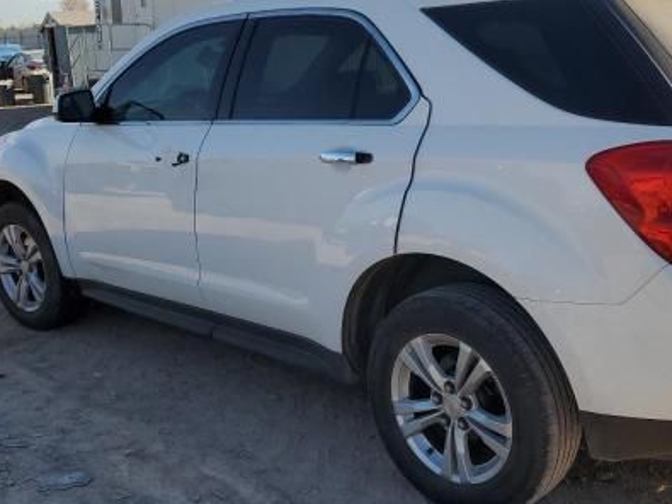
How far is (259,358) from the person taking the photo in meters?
4.53

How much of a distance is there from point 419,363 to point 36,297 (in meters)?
2.93

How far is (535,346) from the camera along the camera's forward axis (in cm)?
261

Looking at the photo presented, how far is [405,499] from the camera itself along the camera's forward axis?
3138 mm

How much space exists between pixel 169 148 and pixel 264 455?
1.45m

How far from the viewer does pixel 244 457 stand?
11.6ft

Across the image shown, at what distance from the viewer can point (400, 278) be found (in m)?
3.18

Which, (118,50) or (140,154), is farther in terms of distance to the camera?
(118,50)

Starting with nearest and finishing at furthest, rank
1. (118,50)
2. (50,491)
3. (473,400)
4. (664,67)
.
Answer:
(664,67) < (473,400) < (50,491) < (118,50)

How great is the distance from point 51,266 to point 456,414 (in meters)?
2.87

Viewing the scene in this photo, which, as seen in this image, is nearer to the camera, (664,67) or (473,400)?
(664,67)

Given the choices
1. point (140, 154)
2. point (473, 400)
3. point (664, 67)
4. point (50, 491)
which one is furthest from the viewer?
point (140, 154)

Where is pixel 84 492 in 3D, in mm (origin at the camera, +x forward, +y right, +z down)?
(3323, -953, 914)

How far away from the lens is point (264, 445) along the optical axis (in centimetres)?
363

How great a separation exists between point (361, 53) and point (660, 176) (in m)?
1.34

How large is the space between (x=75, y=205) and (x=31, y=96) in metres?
21.4

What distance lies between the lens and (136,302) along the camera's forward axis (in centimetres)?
433

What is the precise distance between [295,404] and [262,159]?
123 cm

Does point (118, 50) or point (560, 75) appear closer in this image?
point (560, 75)

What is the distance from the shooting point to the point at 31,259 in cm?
505

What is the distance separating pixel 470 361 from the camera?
2810 mm

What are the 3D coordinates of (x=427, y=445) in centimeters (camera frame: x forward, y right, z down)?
(308, 34, 71)

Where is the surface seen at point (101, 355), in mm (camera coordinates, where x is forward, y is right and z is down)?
(4710, -1271, 557)
